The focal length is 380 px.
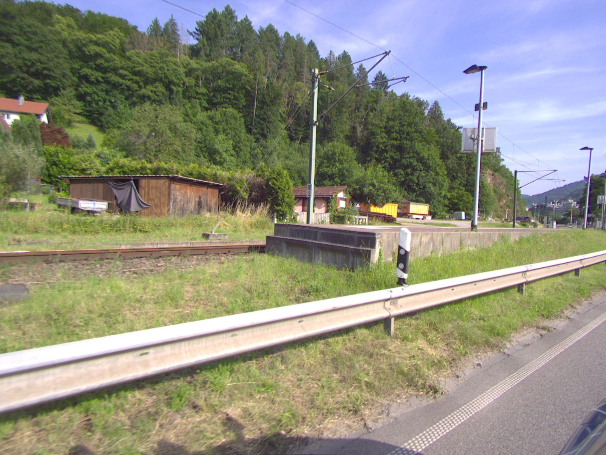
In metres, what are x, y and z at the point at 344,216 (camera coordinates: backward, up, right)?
(-29.10, 0.83, 3.17)

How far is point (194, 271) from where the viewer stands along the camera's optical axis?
6.58 m

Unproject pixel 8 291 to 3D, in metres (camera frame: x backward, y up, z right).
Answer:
(-4.18, -0.68, -3.26)

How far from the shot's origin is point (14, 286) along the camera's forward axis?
4743mm

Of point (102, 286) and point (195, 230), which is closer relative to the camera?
point (102, 286)

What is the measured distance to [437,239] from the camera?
844 cm

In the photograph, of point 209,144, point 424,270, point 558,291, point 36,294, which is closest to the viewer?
point 36,294

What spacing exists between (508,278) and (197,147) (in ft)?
239

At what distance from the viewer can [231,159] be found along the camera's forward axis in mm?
75882

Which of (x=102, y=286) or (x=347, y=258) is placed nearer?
(x=102, y=286)

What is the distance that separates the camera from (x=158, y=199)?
2124 centimetres

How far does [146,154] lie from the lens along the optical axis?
208ft

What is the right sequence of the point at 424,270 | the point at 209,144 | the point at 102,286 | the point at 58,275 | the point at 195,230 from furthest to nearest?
1. the point at 209,144
2. the point at 195,230
3. the point at 424,270
4. the point at 58,275
5. the point at 102,286

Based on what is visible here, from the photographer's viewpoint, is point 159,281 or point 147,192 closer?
point 159,281

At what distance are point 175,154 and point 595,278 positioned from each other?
64018 millimetres

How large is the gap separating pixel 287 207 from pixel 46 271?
19.5 metres

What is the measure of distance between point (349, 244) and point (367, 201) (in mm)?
27281

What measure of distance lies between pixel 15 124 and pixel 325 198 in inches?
954

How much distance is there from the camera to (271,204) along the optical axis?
2527 centimetres

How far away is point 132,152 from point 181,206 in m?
53.1

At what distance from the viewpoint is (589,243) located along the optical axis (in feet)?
47.2

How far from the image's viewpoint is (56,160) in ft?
100.0

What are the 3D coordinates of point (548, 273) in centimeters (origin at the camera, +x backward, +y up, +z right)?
(-725, -85, 475)
